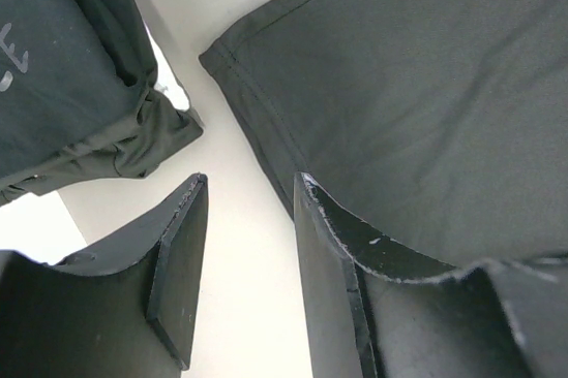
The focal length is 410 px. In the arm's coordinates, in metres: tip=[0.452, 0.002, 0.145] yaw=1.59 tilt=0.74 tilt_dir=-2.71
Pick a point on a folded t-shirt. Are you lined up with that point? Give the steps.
Folded t-shirt: at (34, 59)
Where the gripper would land, going straight down: (316, 125)
Gap right in the image ≈ -0.159 m
Gap up in the image ≈ 0.043 m
Image right, in the arm's axes = (cos(yaw), sin(yaw)) = (cos(1.59), sin(1.59)) = (-0.019, 1.000)
Image up, in the arm's axes = (-sin(yaw), cos(yaw)) = (-1.000, -0.019)
Move = gap right × image right + gap up × image up = -0.159 × (-0.019, 1.000) + 0.043 × (-1.000, -0.019) = (-0.040, -0.160) m
Target = tip + move = (0.452, 0.002) + (-0.040, -0.160) = (0.412, -0.158) m
Distance to move = √((-0.040)² + (-0.160)²) = 0.165 m
Lined up (within 0.02 m)? 0.165 ≥ 0.02, so no
